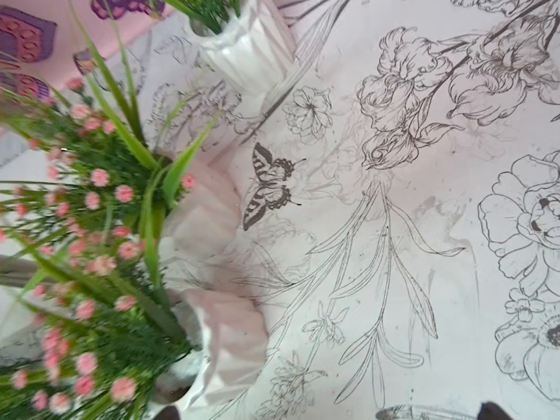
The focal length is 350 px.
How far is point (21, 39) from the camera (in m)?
0.502
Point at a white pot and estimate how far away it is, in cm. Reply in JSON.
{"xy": [251, 53], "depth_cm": 35.0}
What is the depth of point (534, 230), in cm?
27.4
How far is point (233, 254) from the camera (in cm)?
36.5
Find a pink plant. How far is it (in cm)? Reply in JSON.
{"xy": [123, 387], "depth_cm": 18.3}
